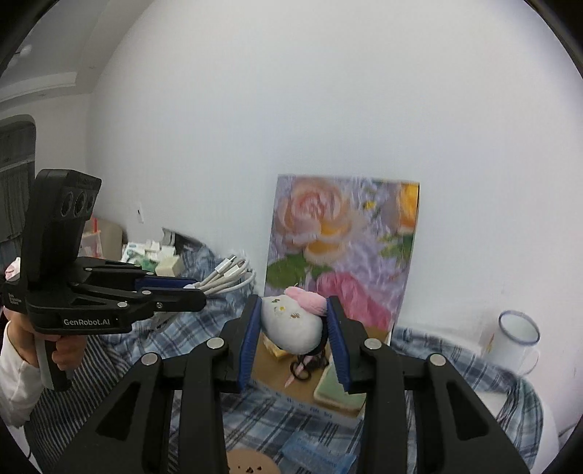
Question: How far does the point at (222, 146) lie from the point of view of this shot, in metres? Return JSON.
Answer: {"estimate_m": 0.556}

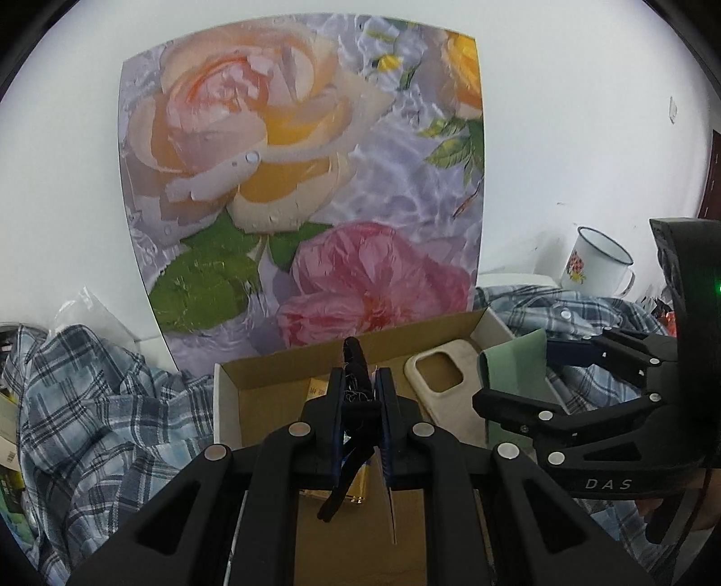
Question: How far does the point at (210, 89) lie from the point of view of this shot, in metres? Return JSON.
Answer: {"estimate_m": 0.124}

